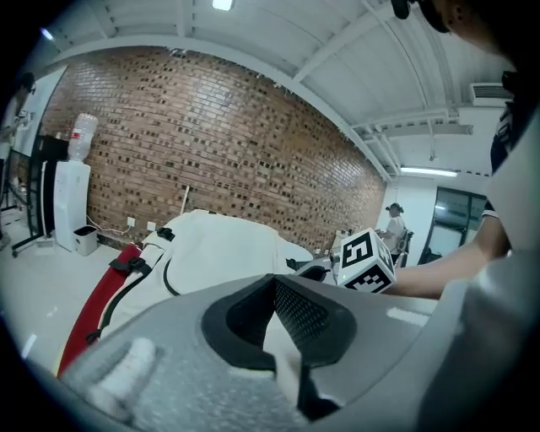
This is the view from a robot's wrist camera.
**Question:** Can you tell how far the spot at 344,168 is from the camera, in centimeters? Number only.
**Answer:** 189.6

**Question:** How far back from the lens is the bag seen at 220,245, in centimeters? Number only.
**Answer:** 28.8

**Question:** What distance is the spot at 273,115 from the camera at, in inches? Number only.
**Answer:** 49.7

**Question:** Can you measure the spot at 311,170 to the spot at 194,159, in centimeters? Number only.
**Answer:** 140.2

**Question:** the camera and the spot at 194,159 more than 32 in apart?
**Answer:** Yes

